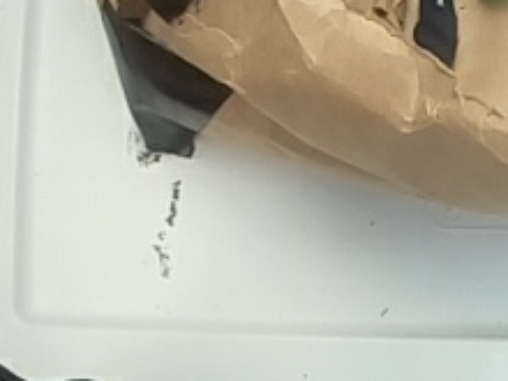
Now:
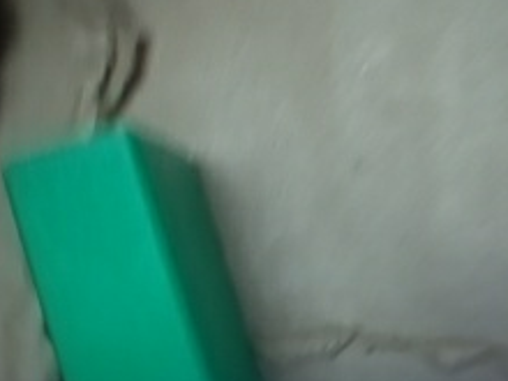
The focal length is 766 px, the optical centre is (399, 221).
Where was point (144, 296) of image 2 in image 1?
out of view
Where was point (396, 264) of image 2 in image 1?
out of view
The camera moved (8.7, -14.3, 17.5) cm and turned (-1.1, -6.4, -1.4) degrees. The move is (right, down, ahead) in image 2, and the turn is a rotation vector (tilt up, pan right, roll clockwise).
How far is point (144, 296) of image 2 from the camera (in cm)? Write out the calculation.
In image 1: out of view, so can't triangulate
Estimated depth ~ 7.8 cm
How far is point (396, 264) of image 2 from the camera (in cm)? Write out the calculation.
In image 1: out of view, so can't triangulate
Estimated depth ~ 10.6 cm
